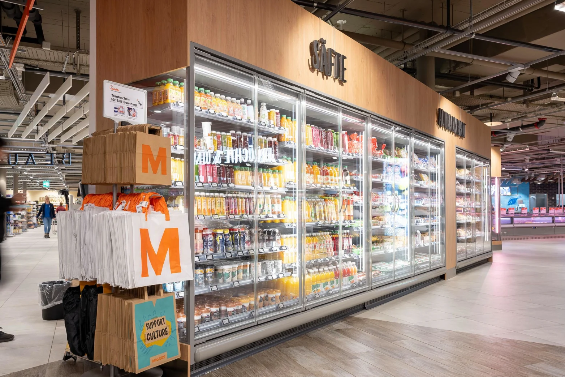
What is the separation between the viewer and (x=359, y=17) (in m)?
7.99

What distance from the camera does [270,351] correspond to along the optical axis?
373cm

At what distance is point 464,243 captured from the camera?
30.3 ft

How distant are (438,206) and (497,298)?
7.37ft

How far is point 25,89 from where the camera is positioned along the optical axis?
1017 centimetres

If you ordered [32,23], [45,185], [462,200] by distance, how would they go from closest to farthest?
[32,23], [462,200], [45,185]

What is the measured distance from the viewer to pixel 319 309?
4386 mm

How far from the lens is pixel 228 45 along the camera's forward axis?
3.58 meters

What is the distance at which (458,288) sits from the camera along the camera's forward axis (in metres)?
6.88

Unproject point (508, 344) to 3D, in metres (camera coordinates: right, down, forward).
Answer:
(2.06, 1.42, 3.95)

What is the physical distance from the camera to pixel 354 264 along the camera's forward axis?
541 centimetres

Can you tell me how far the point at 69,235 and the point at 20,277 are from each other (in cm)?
556

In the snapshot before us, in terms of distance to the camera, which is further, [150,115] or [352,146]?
[352,146]

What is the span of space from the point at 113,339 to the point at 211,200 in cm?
134

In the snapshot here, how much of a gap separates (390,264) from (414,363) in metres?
2.83

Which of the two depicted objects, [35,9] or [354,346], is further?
[35,9]

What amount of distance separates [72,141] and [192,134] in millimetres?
15068

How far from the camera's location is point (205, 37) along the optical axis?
3.36 meters

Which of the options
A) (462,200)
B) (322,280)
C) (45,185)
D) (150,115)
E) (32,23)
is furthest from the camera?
(45,185)

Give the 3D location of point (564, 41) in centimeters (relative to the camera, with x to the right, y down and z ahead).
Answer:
(551, -288, 873)

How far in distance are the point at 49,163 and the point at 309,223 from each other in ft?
46.3

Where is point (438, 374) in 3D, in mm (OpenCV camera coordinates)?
(1159, 1378, 3206)
